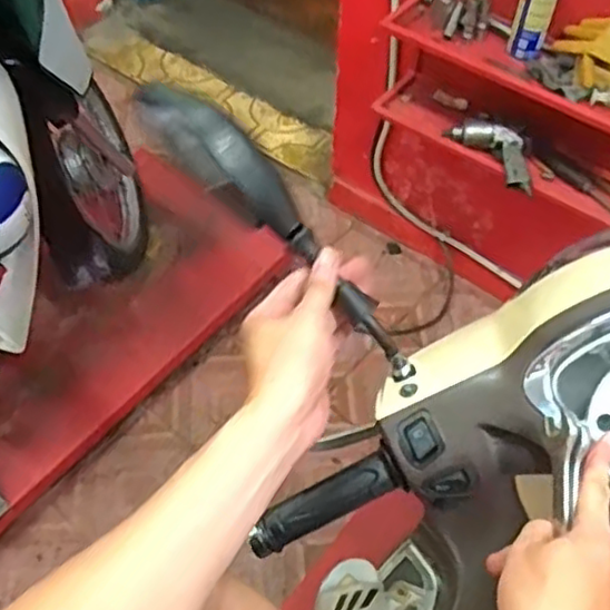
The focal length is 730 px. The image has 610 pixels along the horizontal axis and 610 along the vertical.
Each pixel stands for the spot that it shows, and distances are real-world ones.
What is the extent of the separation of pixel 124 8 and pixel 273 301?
2.167m

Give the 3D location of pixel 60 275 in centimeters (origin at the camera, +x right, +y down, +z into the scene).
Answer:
(-49.0, -5.8, 148.6)

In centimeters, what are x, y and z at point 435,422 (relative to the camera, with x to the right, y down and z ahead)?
(9.3, 8.4, 51.8)

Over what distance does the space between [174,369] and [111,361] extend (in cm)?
14.7

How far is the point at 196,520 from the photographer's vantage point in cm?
41.9

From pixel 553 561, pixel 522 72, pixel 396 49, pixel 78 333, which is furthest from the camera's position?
pixel 396 49

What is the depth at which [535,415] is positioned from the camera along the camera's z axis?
509 millimetres

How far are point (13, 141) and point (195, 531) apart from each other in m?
0.990

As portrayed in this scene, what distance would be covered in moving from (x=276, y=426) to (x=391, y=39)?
1.450 metres

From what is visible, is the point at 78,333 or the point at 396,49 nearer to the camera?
the point at 78,333

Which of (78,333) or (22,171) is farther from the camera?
(78,333)

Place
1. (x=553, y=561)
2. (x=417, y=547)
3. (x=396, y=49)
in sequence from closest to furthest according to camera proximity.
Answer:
(x=553, y=561) < (x=417, y=547) < (x=396, y=49)

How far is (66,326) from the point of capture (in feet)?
5.041

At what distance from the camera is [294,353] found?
464mm

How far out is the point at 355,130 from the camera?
1914mm

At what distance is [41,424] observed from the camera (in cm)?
156.9

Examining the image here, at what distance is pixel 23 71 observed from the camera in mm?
1264

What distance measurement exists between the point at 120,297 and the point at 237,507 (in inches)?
48.62

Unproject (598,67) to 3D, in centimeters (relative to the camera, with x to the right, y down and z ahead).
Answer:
(53.3, -43.0, 136.2)

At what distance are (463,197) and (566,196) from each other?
0.388 meters

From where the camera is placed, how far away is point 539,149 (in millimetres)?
1538

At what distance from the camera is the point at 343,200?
2084 mm
